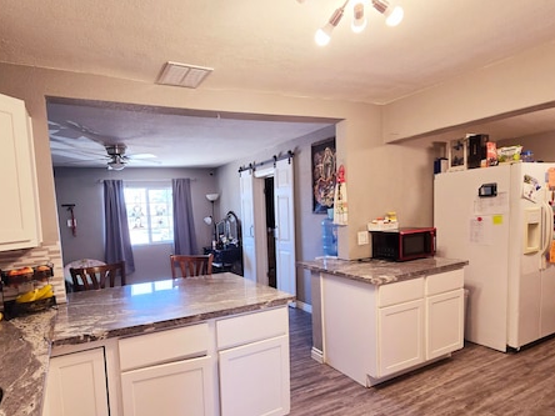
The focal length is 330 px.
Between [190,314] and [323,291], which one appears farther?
[323,291]

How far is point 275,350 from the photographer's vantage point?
74.9 inches

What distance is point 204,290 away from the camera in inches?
83.6

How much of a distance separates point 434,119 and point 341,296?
154cm

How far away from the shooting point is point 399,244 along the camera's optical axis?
2.86 m

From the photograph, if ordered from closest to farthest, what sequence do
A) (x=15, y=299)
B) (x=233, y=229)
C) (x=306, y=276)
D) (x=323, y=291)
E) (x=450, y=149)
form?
(x=15, y=299), (x=323, y=291), (x=450, y=149), (x=306, y=276), (x=233, y=229)

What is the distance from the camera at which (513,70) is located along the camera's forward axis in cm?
236

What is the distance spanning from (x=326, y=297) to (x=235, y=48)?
2.00 m

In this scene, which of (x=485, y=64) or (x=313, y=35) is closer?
(x=313, y=35)

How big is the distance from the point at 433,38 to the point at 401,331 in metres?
1.92

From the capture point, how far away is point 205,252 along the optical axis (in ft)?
20.6

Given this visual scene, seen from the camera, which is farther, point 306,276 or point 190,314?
point 306,276

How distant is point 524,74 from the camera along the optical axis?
7.59ft

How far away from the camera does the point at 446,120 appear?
8.88ft

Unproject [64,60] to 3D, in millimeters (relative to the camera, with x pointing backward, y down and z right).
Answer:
(-1743, -809, -1184)

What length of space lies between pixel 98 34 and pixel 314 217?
294cm

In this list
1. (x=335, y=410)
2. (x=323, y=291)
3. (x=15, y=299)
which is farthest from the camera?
(x=323, y=291)

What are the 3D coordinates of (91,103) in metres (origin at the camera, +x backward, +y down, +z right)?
(-1.96, -0.65, -1.16)

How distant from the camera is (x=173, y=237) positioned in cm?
614

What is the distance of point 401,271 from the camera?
8.40 ft

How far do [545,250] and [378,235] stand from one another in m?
1.50

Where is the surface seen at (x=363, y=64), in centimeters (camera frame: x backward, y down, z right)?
(-223, -88, 51)

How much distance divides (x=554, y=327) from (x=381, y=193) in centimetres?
216
